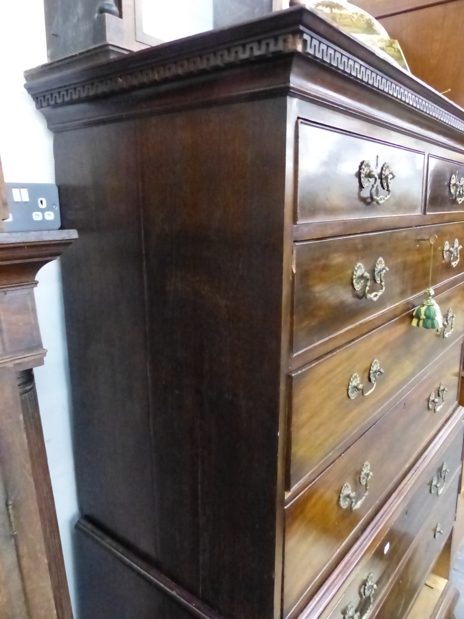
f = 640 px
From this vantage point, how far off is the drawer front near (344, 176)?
Approx. 137 centimetres.
